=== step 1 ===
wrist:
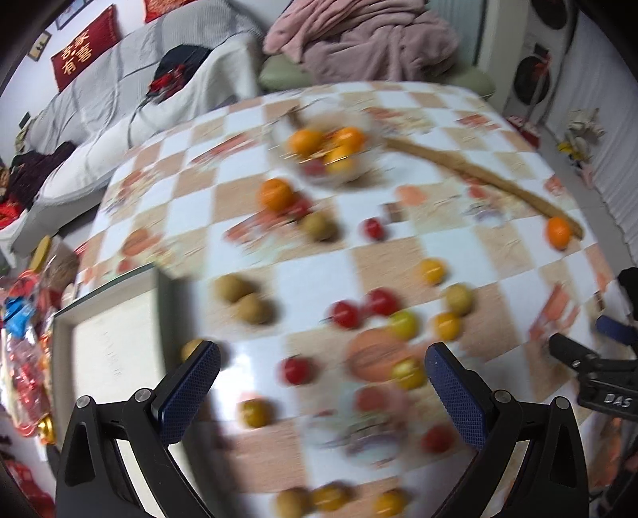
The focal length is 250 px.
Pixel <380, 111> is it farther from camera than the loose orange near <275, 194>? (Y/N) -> Y
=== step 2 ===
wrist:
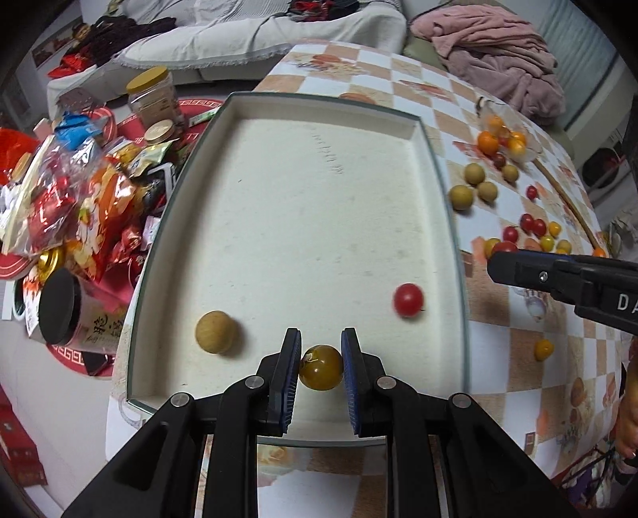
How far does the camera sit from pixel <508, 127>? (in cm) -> 29.3 centimetres
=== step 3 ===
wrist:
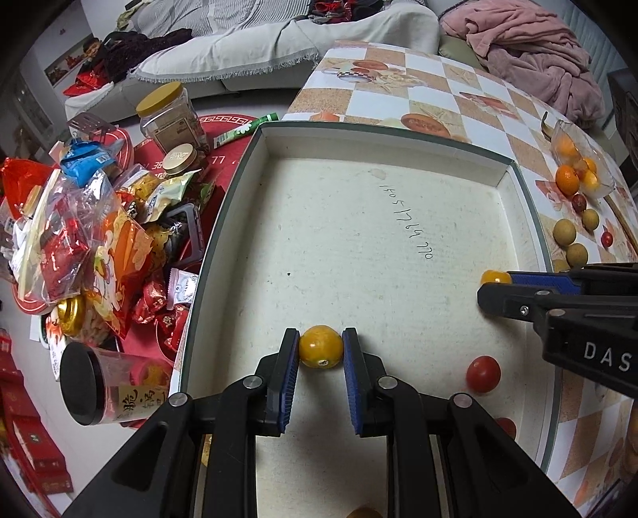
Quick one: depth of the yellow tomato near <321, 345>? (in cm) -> 10.9 centimetres
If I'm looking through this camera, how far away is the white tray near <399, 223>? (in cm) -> 15.4 centimetres
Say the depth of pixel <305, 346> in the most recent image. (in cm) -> 11.0 centimetres
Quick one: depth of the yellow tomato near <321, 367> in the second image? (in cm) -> 10.5 centimetres
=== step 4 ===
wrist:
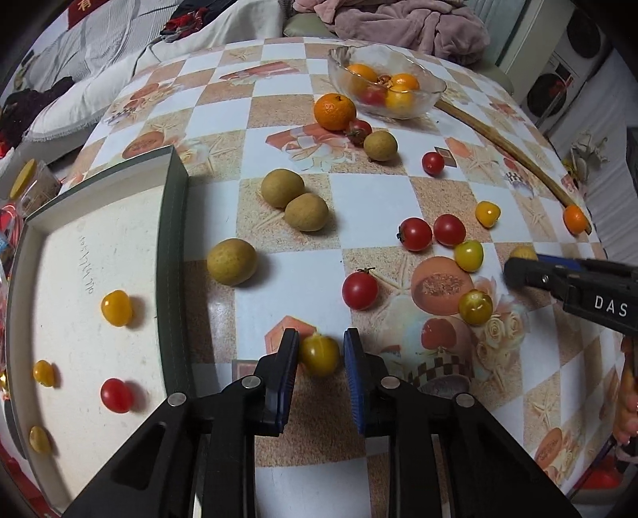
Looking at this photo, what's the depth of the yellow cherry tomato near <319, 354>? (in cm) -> 11.0 centimetres
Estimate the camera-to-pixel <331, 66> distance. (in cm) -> 17.2 centimetres
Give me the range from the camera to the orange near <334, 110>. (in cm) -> 17.0 centimetres
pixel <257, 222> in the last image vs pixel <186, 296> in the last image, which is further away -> pixel <257, 222> in the last image
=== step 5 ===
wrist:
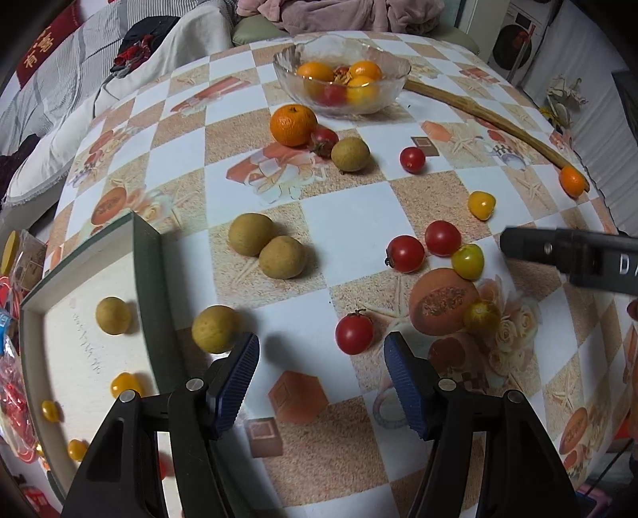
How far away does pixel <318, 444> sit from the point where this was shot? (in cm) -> 11.2 centimetres
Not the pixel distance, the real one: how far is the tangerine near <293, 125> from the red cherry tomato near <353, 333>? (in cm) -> 14.6 centimetres
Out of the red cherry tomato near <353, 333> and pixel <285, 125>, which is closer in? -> the red cherry tomato near <353, 333>
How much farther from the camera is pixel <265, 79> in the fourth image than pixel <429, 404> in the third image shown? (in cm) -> 15.7 centimetres
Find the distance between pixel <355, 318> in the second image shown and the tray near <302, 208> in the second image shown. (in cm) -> 9.3 centimetres
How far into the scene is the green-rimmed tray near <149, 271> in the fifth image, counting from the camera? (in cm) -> 12.9 centimetres
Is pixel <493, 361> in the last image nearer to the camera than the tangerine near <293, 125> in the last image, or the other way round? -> pixel <493, 361> in the last image
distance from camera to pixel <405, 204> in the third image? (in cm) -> 16.1 centimetres
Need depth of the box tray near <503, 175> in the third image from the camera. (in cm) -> 15.6 centimetres
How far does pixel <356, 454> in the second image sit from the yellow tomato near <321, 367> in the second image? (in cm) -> 8.4 centimetres
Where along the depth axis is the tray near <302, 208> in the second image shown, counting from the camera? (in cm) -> 18.8 centimetres
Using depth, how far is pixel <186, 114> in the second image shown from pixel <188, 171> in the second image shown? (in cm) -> 56.5 centimetres
